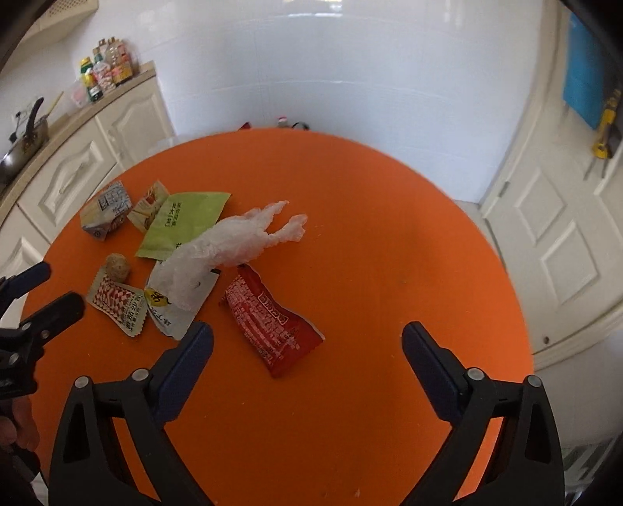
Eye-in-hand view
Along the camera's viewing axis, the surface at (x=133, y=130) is 70 centimeters out.
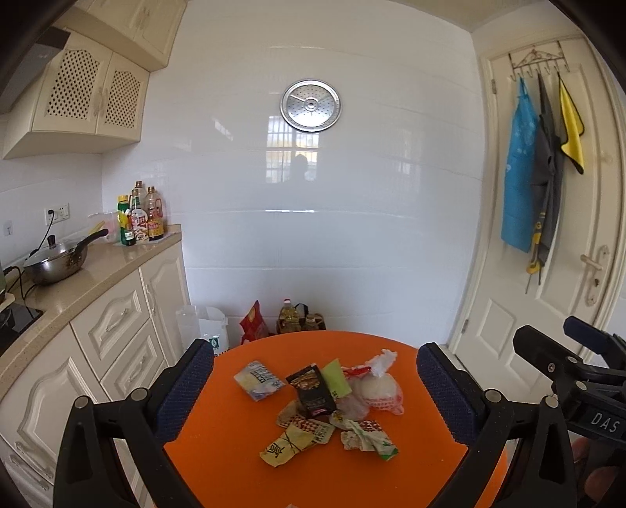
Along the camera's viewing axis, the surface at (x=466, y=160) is 91 centimeters out.
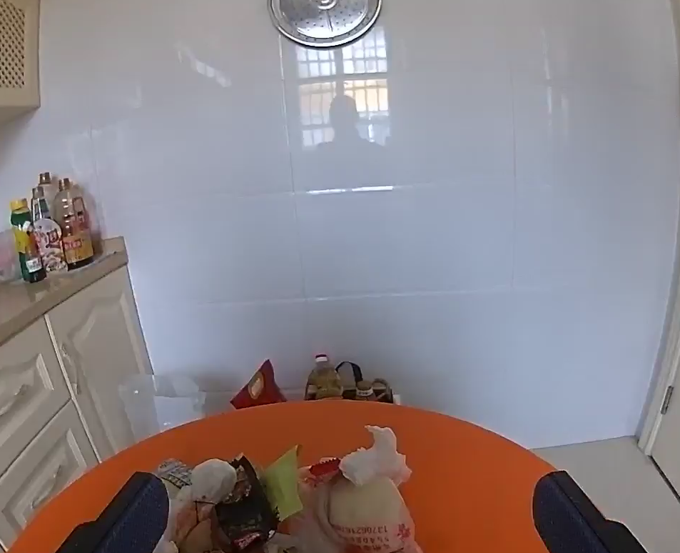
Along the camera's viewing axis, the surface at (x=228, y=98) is 113 centimeters out.
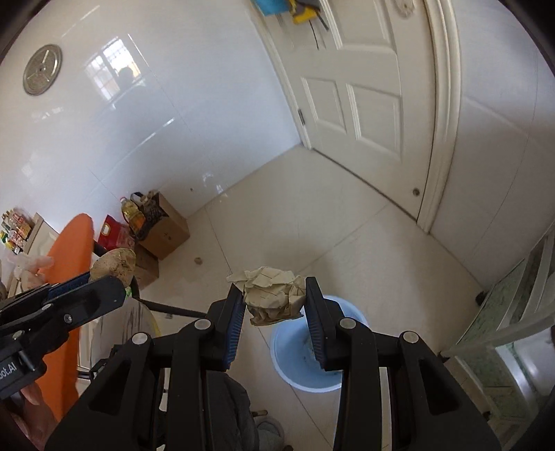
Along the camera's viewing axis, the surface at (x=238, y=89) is 104 centimeters out.
